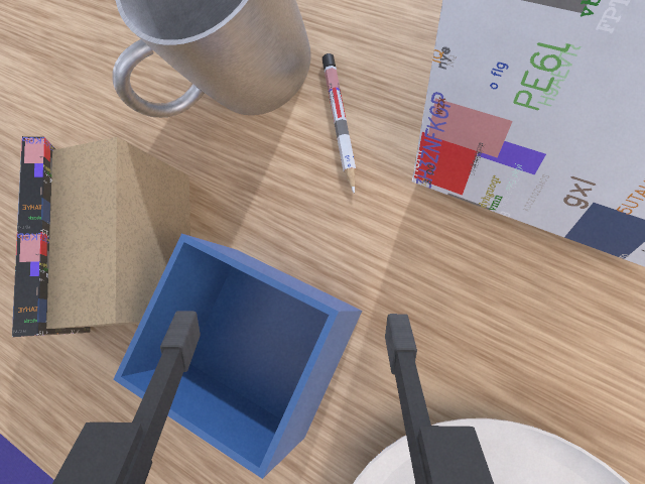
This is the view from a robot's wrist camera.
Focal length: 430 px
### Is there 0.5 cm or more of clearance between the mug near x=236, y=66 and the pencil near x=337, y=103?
yes

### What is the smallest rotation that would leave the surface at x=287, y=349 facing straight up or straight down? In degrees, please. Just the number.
0

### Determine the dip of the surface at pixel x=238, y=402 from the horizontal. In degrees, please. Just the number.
90

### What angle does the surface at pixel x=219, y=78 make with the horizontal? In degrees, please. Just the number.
88

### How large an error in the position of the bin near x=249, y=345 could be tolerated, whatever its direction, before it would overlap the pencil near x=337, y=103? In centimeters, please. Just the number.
6.9

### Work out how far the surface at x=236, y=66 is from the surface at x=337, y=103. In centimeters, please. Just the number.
7.6

